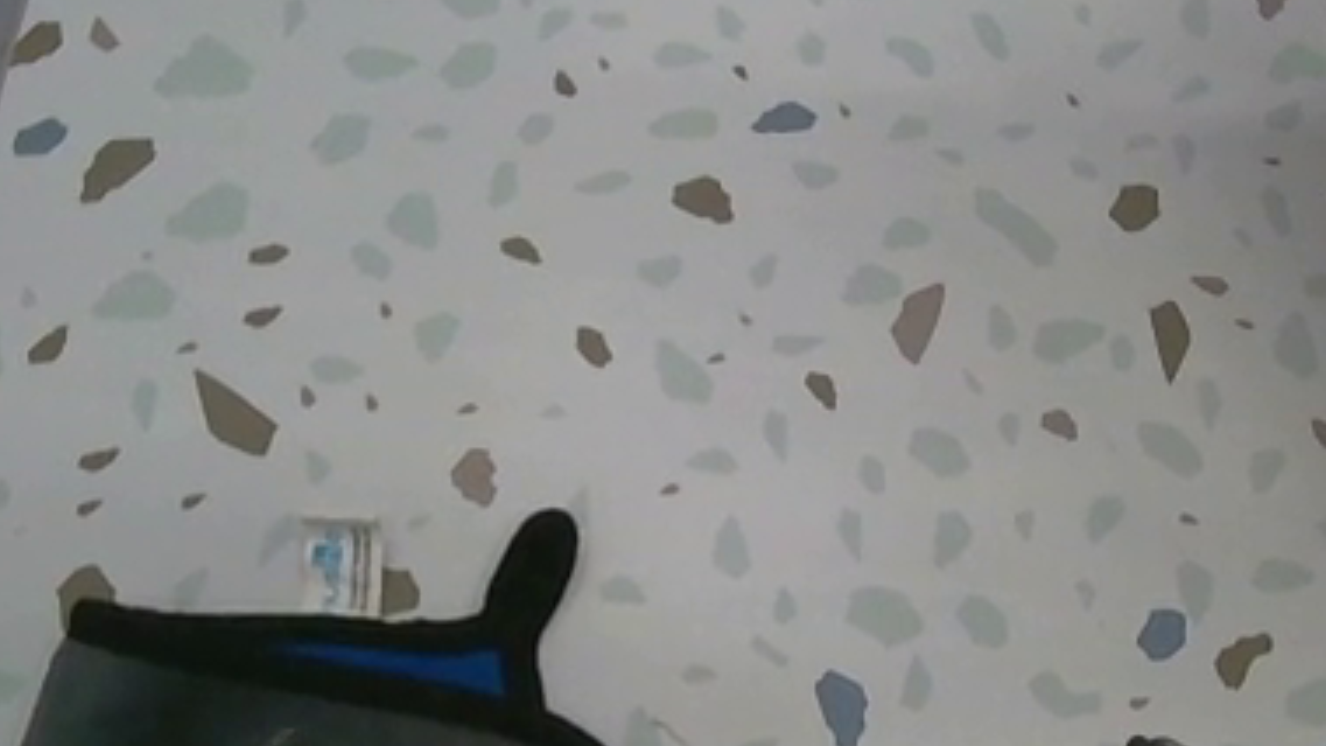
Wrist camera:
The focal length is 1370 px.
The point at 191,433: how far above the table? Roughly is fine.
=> Measured up from the table, the point at 191,433 is at 0 centimetres.
